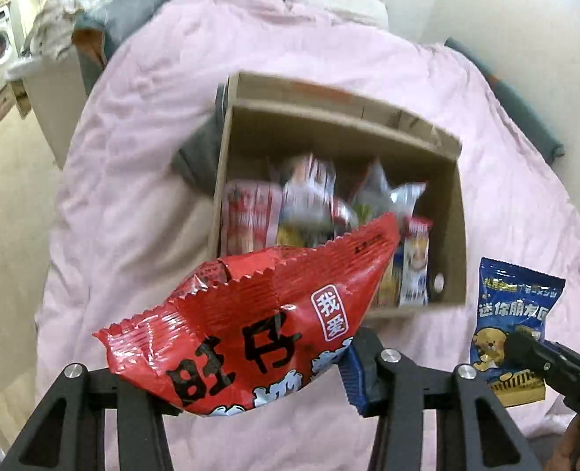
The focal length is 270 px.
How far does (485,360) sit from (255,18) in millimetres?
993

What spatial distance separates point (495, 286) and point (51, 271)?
0.449 meters

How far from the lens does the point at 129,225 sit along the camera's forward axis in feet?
0.952

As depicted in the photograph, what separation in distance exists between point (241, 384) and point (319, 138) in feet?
0.861

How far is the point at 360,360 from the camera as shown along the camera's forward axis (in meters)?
0.076

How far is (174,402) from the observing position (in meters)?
0.059

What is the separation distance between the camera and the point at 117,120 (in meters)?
0.330

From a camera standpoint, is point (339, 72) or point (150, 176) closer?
point (150, 176)

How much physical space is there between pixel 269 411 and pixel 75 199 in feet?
1.129

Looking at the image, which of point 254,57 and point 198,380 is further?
point 254,57

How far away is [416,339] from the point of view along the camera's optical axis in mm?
309

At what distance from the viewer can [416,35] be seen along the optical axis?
1.294 metres

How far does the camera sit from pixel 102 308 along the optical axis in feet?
0.760

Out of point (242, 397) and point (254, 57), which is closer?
point (242, 397)

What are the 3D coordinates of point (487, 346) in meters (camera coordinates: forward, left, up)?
(0.143, -0.142, -0.077)

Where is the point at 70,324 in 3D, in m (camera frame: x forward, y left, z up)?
(0.214, 0.238, -0.099)

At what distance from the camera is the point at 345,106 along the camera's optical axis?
1.342 ft
